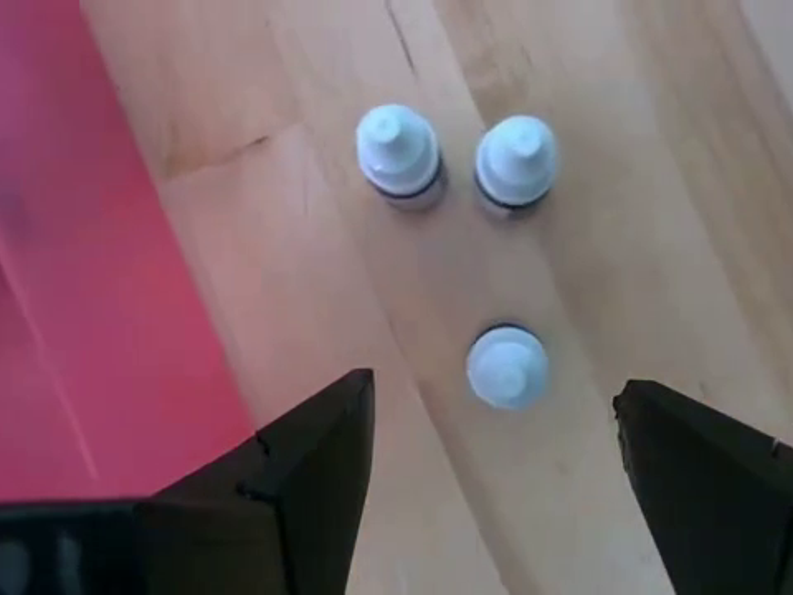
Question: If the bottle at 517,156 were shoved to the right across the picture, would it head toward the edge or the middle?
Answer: The edge.

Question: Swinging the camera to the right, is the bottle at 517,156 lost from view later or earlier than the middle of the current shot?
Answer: Later.

